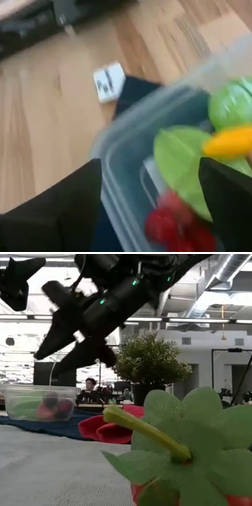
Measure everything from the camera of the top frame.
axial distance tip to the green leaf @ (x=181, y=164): 38 mm
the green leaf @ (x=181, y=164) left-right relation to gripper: Right
